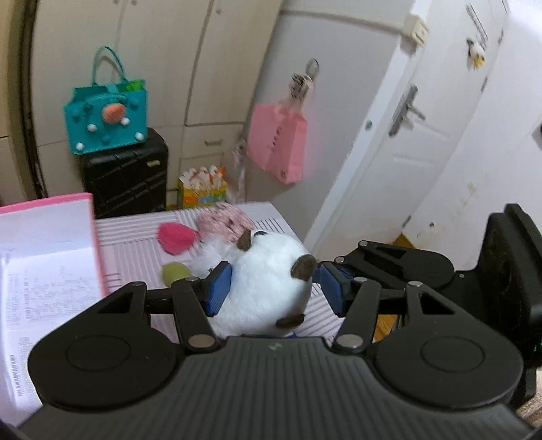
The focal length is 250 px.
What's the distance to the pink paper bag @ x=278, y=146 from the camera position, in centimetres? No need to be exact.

102 centimetres

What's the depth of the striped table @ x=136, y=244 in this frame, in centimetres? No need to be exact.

38 centimetres

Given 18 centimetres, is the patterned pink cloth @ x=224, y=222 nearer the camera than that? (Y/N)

N

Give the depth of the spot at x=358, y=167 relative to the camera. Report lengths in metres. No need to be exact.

0.91 metres

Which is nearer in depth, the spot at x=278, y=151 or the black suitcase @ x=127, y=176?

The black suitcase @ x=127, y=176

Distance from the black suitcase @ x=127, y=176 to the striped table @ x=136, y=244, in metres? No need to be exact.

0.56 metres

